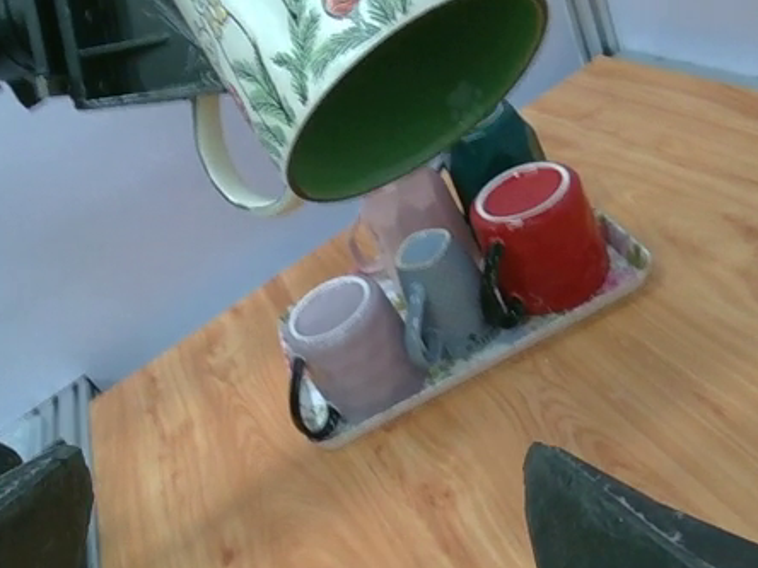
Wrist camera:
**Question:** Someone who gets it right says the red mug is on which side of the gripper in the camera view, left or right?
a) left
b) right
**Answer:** b

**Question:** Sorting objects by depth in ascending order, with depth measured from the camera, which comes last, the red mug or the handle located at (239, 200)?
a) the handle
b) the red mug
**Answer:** b

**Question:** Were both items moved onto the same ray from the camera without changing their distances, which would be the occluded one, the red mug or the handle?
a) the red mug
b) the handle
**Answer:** a

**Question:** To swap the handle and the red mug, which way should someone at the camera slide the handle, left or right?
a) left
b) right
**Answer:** b

